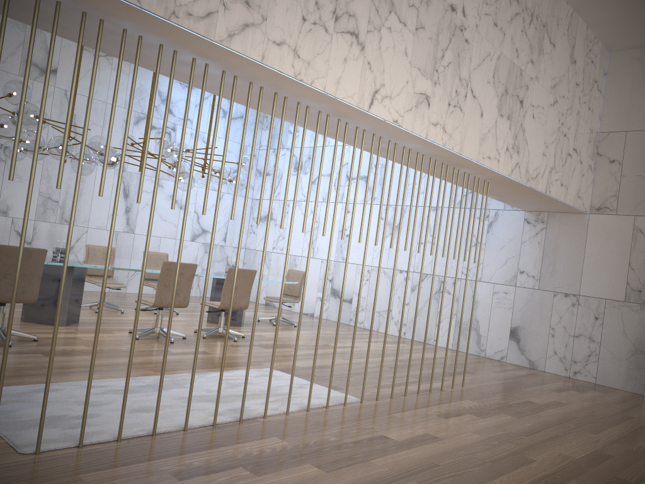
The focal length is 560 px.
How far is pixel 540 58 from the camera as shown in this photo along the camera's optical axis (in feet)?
22.2

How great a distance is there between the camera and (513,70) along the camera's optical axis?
6285 millimetres

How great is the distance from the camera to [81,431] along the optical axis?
3.26 meters

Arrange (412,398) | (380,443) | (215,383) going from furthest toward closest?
(412,398)
(215,383)
(380,443)

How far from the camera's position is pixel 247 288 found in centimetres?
779

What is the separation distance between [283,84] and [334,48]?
481mm

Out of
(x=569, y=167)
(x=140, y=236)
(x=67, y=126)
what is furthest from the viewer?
(x=140, y=236)

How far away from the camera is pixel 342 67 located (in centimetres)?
423

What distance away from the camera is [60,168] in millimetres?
3048

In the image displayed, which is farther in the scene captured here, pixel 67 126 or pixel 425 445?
pixel 425 445

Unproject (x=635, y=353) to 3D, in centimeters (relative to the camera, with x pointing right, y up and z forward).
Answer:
(441, -157, 786)

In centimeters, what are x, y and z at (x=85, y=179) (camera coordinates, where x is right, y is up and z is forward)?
(-462, 122, 1088)

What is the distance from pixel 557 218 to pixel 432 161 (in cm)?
368

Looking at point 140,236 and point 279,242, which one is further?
point 279,242

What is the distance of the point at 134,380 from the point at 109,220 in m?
7.21

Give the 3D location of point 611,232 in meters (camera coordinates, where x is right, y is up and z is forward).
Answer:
(4.27, 0.14, 8.26)

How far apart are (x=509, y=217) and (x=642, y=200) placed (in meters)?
1.99

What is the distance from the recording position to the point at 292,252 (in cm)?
1277

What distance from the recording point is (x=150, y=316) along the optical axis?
888cm

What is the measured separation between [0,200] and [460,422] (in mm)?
8745

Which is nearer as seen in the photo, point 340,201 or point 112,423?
point 112,423

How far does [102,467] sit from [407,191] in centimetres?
856

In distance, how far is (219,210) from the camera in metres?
13.3
